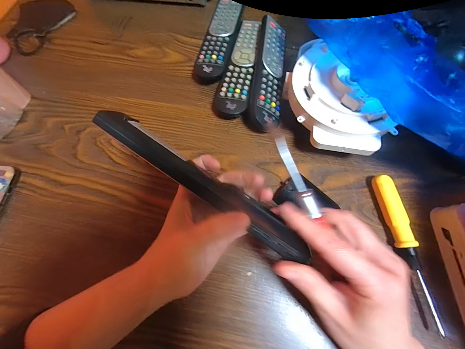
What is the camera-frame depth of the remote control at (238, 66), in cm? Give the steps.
Edges: (246, 20), (227, 119)
Actual size parallel to the image plane: about 15.7 cm
Size in pixels = sqrt((246 - 227)^2 + (119 - 20)^2) = 101 px
Focal length: about 200 px
Depth = focal length * actual size / size in pixels = 200 * 15.7 / 101 = 31.1 cm
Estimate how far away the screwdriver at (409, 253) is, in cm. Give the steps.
Edges: (380, 174), (442, 337)
Actual size parallel to the image plane: about 19.2 cm
Size in pixels = sqrt((442 - 380)^2 + (337 - 174)^2) = 174 px
Depth = focal length * actual size / size in pixels = 200 * 19.2 / 174 = 22.1 cm
